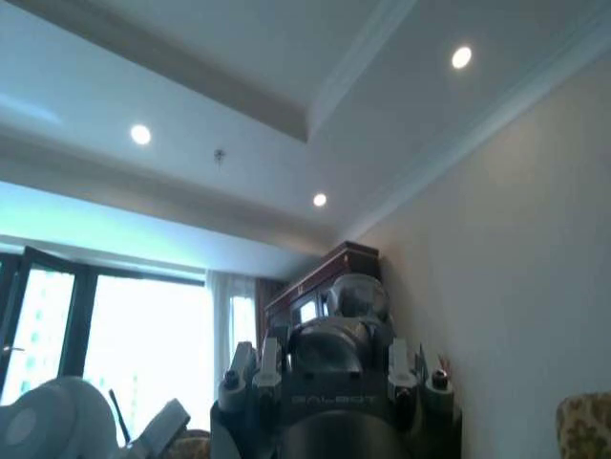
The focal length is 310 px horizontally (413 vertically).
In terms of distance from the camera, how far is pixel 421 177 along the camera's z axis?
2713 millimetres

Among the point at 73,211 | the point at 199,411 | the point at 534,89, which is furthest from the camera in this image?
the point at 199,411

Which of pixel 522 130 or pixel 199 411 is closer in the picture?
pixel 522 130

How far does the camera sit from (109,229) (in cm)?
263.8

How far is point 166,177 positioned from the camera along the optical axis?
2597 millimetres

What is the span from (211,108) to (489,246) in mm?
2048

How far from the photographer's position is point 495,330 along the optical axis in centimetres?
207.0

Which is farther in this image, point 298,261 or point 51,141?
point 298,261

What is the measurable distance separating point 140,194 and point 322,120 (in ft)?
5.05

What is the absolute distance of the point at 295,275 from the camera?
13.246ft

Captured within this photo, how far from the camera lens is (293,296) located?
3.38 m

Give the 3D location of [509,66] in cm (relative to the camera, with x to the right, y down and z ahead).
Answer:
(132.4, -83.0, 201.9)

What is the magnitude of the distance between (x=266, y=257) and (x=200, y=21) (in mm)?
2067

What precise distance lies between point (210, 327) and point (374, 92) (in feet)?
9.29

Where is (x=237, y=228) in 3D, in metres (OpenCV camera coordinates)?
(-0.685, -0.052, 3.014)

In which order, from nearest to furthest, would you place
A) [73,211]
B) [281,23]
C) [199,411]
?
[281,23] → [73,211] → [199,411]

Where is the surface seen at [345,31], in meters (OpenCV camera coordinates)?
(0.225, -0.921, 1.862)

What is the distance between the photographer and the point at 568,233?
180.8 centimetres

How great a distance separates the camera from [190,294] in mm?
3887

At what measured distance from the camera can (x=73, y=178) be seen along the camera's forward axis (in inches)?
88.69

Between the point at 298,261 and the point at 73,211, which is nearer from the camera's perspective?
the point at 73,211

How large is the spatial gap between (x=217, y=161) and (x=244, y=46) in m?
0.82

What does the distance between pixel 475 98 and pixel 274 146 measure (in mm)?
1503
